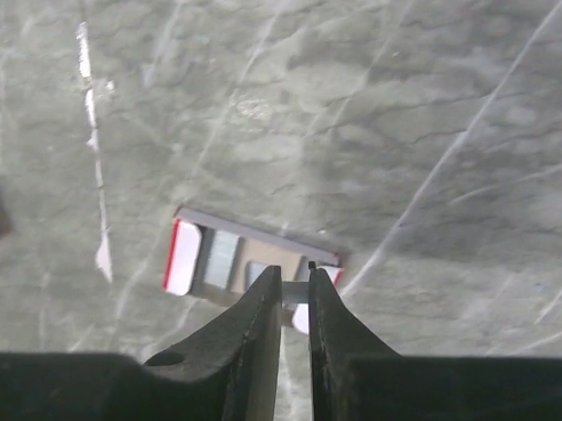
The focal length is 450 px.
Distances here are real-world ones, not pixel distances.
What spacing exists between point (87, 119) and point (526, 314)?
0.19m

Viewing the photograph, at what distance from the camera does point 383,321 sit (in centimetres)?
19.6

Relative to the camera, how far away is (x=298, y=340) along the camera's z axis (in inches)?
8.24

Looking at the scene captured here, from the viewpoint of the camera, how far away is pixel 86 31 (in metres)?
0.16

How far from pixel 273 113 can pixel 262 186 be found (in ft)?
0.10

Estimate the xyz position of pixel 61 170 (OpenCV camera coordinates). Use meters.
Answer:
(-0.088, -0.016, 0.186)

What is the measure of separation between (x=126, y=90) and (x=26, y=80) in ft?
0.12

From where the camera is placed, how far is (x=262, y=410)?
0.09m

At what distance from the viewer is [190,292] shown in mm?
205

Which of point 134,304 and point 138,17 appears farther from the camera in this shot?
point 134,304

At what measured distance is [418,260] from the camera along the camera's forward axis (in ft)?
0.59

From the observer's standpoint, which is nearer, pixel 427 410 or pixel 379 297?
pixel 427 410

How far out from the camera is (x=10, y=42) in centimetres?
16.5

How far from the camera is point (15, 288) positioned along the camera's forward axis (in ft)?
0.72

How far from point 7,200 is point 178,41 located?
106 millimetres

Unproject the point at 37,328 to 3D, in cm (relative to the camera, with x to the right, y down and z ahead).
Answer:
(-12.2, 5.9, 23.2)

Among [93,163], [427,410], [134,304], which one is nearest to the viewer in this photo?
[427,410]

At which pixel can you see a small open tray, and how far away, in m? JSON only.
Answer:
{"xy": [238, 262], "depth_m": 0.193}
